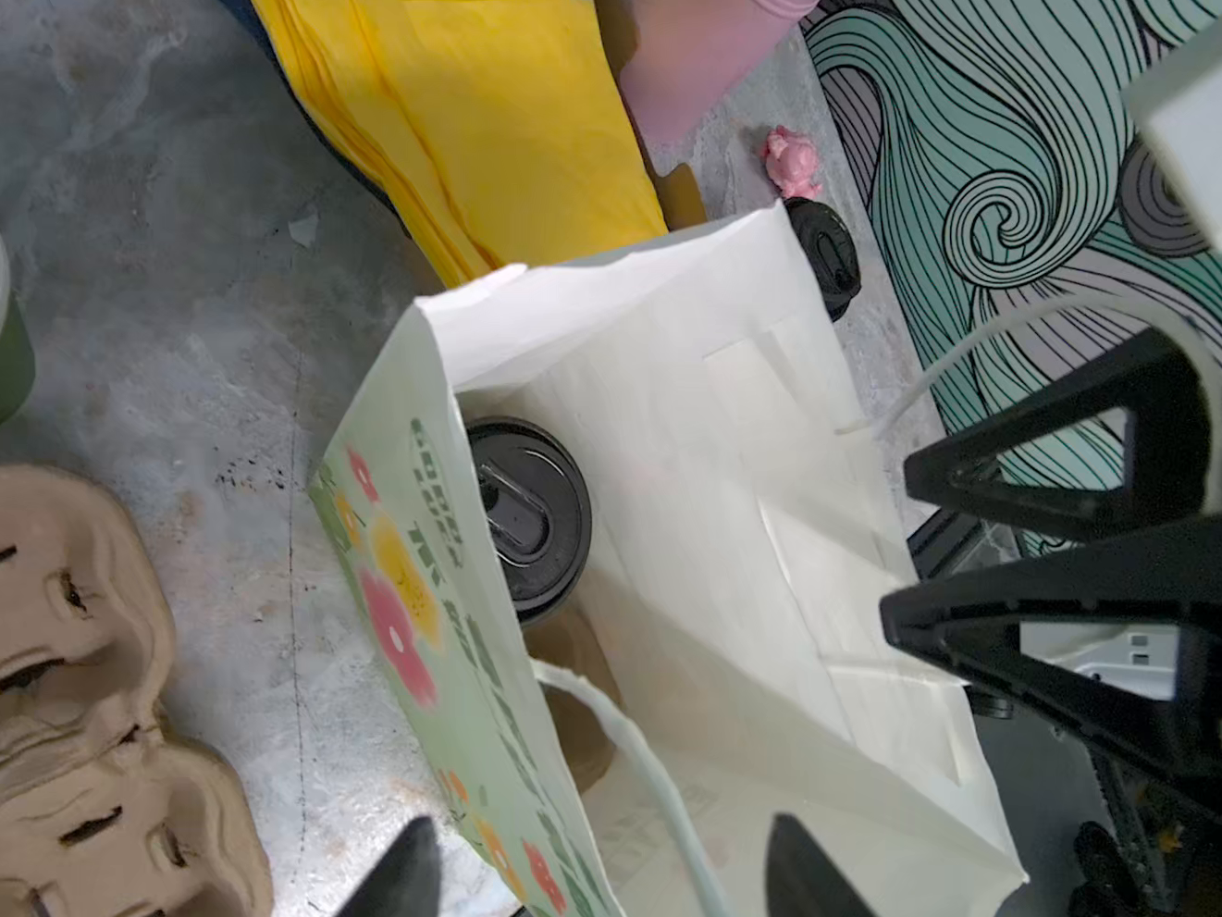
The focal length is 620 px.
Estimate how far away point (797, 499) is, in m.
0.206
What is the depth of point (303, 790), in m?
0.325
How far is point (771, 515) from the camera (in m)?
0.215
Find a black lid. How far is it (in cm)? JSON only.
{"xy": [819, 228], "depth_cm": 44.7}
